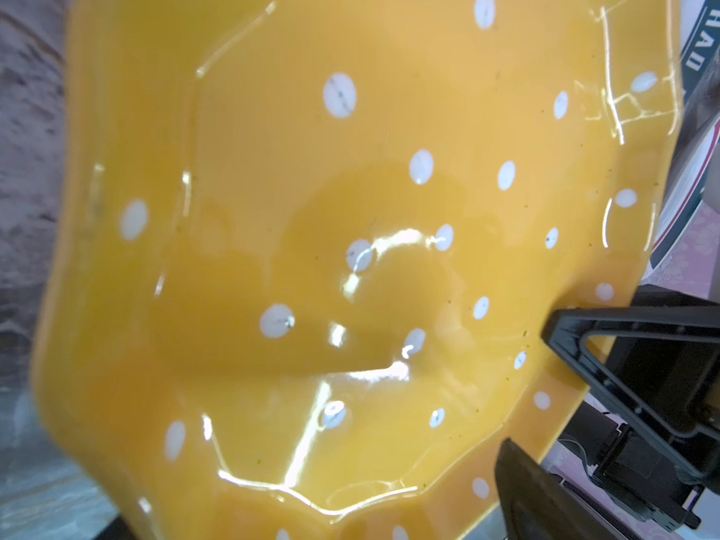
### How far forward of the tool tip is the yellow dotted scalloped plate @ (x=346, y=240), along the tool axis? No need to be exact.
3 centimeters more.

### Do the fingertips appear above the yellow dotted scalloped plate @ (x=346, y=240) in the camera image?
No.

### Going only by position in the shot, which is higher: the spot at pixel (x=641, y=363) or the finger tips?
The spot at pixel (x=641, y=363) is higher in the shot.

